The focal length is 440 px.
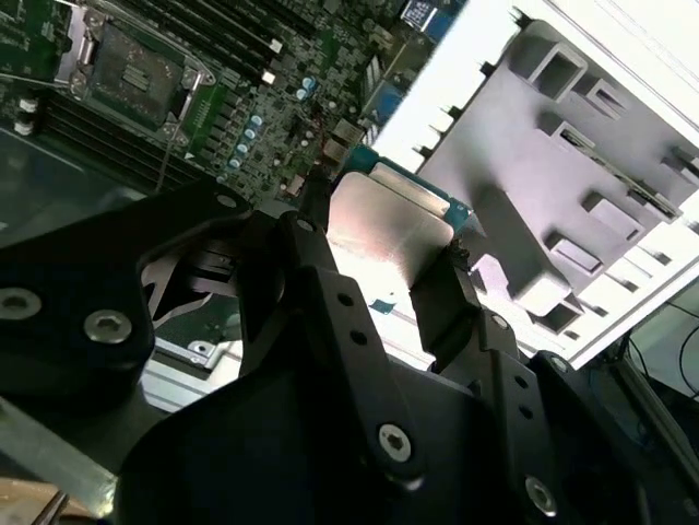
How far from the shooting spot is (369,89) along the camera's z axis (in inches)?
9.80

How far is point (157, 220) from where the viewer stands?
0.088 m

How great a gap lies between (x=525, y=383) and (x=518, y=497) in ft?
0.106

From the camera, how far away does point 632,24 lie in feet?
1.032

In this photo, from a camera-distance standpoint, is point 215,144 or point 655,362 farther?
point 655,362

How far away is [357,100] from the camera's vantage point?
329mm

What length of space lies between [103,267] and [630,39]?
1.283 feet

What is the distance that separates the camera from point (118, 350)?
61 millimetres

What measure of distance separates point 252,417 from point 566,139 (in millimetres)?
349

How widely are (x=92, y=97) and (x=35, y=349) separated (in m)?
0.343

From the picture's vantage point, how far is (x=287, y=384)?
7.3 cm

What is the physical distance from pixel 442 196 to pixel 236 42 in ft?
0.803

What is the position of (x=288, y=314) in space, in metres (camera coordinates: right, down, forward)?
(-0.012, 0.011, 0.090)

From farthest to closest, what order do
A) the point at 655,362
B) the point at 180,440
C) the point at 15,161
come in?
the point at 655,362 → the point at 15,161 → the point at 180,440

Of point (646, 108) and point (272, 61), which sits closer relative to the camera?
point (272, 61)

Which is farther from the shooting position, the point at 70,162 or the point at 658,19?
the point at 70,162

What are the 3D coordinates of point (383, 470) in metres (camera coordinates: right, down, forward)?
(0.005, 0.028, 0.057)

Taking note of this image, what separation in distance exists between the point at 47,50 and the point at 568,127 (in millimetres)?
393

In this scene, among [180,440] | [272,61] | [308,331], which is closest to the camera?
[180,440]

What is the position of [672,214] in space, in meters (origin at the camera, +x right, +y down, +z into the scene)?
(0.279, -0.039, 0.368)

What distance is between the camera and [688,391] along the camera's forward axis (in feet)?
5.040

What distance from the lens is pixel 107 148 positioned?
0.351 meters

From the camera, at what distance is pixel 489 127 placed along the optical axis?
0.354 metres
